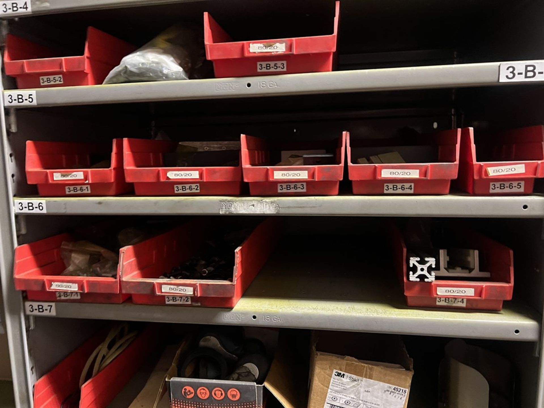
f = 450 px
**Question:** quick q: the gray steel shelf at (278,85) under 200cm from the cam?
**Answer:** yes

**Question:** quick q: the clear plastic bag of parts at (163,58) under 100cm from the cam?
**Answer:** yes

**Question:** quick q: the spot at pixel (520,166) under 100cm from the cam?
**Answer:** yes

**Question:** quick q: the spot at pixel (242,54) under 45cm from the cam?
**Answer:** no

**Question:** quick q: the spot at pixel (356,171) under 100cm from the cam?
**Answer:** yes

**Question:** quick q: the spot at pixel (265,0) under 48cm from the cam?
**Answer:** no

